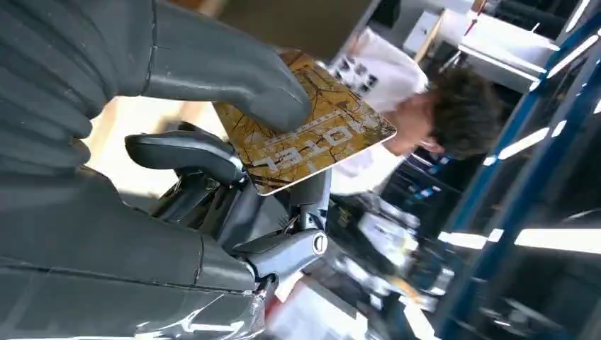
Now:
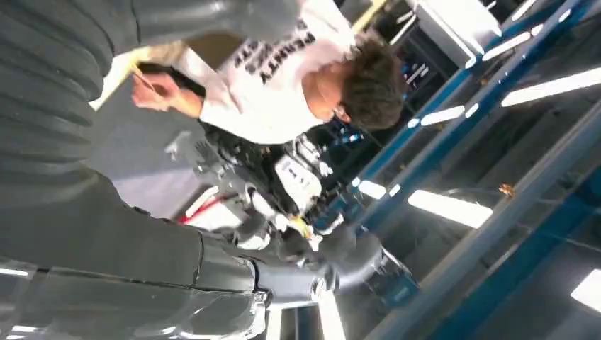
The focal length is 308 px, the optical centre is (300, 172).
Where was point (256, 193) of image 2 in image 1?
[347, 258]
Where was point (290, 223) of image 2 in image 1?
[390, 286]
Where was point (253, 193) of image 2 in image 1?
[344, 258]
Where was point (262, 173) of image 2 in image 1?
[348, 236]
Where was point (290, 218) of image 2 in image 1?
[390, 280]
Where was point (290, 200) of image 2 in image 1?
[384, 259]
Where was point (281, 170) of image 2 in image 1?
[367, 229]
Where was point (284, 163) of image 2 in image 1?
[368, 221]
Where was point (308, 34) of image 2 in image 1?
[370, 76]
